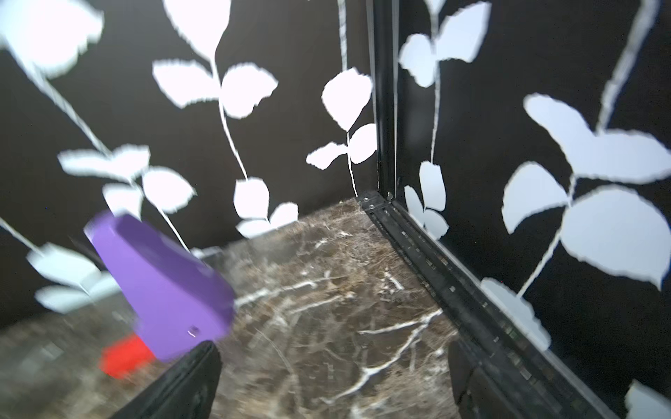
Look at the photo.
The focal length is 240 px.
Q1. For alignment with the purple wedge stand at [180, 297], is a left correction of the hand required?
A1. yes

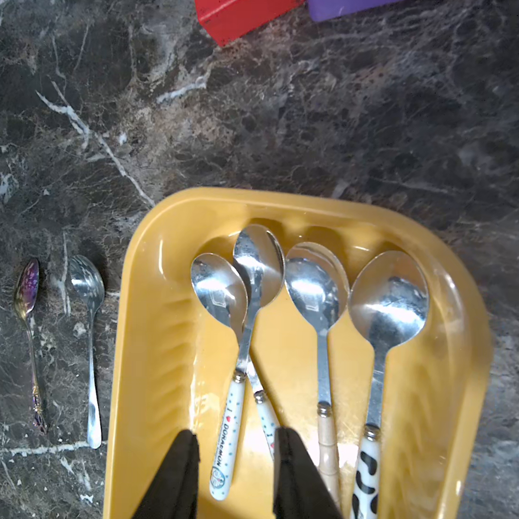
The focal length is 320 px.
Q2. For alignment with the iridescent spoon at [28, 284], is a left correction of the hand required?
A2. yes

